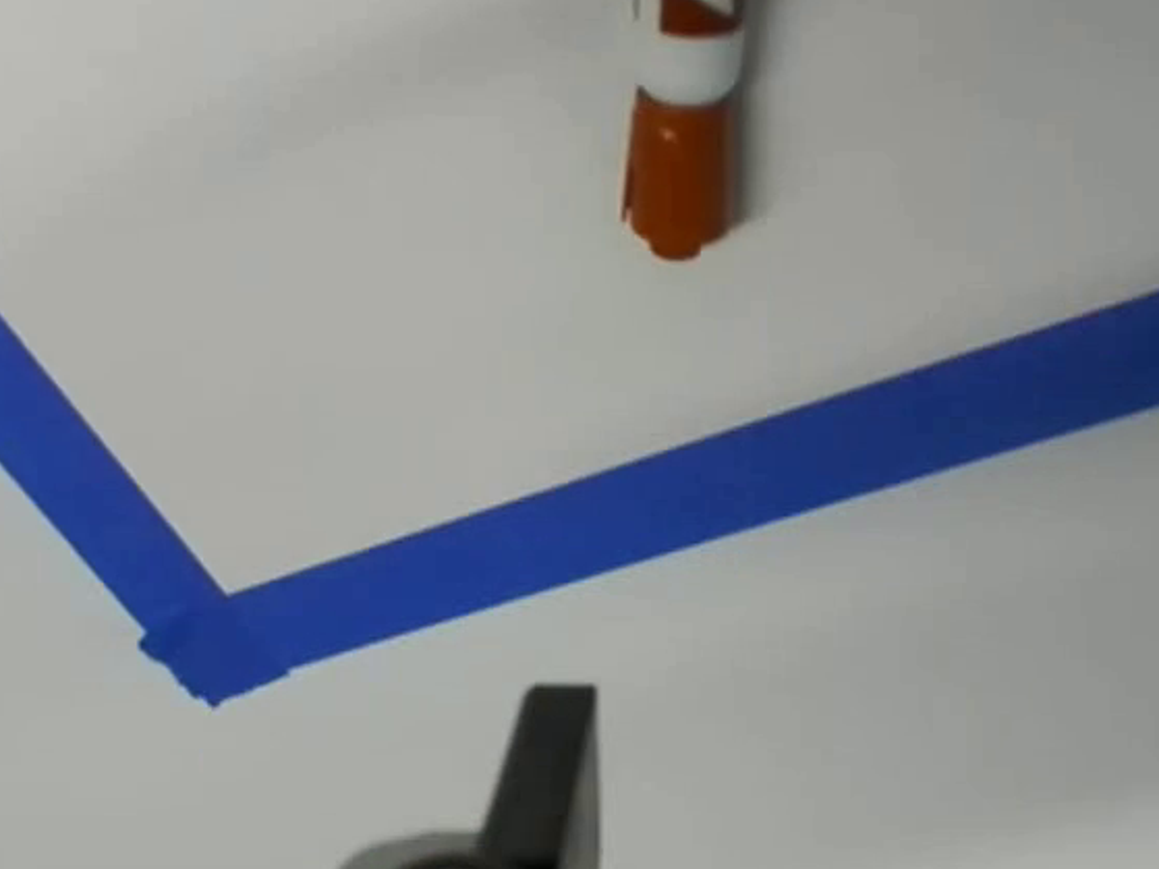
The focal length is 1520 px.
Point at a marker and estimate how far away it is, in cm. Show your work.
Pixel: (687, 137)
Edges: (638, 36), (744, 40)
Span in the image = √((744 - 638)² + (40 - 36)²) = 106 px
True span ≈ 1.6 cm
Depth = focal length · true span / span in the image = 1520 · 1.6 / 106 = 22.9 cm
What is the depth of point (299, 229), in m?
0.27
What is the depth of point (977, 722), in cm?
34.0
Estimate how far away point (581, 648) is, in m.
0.33
